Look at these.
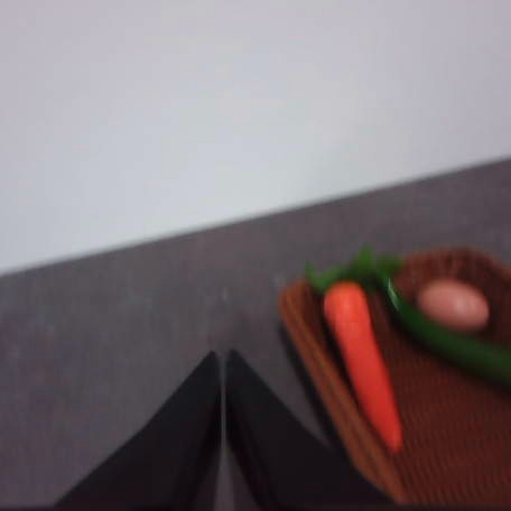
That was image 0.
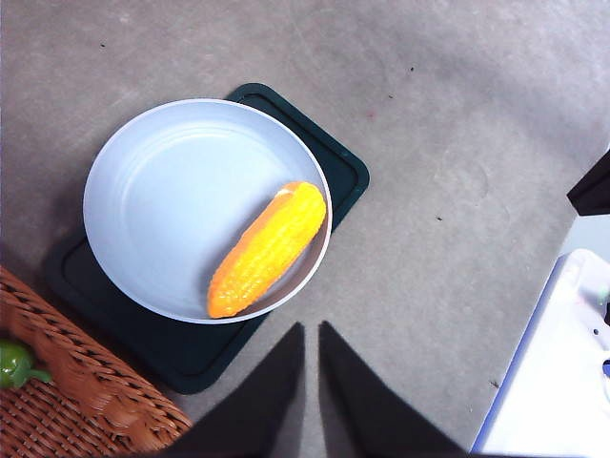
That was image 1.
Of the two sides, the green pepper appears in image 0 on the right.
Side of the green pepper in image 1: left.
